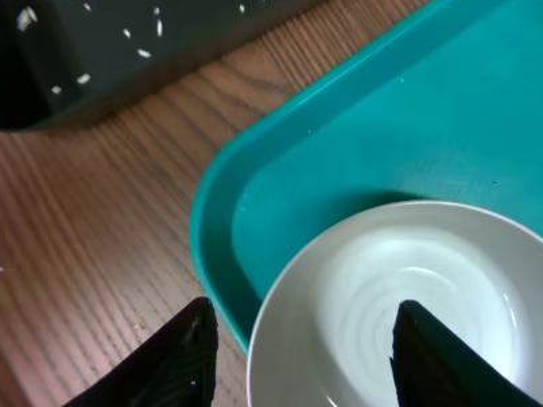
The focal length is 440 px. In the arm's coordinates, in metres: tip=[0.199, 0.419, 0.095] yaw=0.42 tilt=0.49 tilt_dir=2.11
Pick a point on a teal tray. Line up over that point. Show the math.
Teal tray: at (536, 105)
Where the gripper would land: (315, 266)
Gap right in the picture ≈ 0.095 m
Gap up in the picture ≈ 0.066 m
Picture right, in the arm's axes = (cos(yaw), sin(yaw)) = (cos(0.42), sin(0.42)) = (0.913, 0.408)
Picture up, in the arm's axes = (-sin(yaw), cos(yaw)) = (-0.408, 0.913)
Move = gap right × picture right + gap up × picture up = 0.095 × (0.913, 0.408) + 0.066 × (-0.408, 0.913) = (0.060, 0.099) m
Goal = tip + move = (0.199, 0.419) + (0.060, 0.099) = (0.259, 0.518) m
Distance to move = √(0.060² + 0.099²) = 0.116 m
Lined up already (within 0.02 m)? 0.116 ≥ 0.02, so no
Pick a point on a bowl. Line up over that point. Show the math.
Bowl: at (443, 254)
Where the gripper would land: (315, 266)
Gap right in the picture ≈ 0.052 m
Gap up in the picture ≈ 0.002 m
Picture right, in the arm's axes = (cos(yaw), sin(yaw)) = (cos(0.42), sin(0.42)) = (0.913, 0.408)
Picture up, in the arm's axes = (-sin(yaw), cos(yaw)) = (-0.408, 0.913)
Move = gap right × picture right + gap up × picture up = 0.052 × (0.913, 0.408) + 0.002 × (-0.408, 0.913) = (0.047, 0.023) m
Goal = tip + move = (0.199, 0.419) + (0.047, 0.023) = (0.246, 0.442) m
Distance to move = √(0.047² + 0.023²) = 0.052 m
Lined up already (within 0.02 m)? 0.052 ≥ 0.02, so no
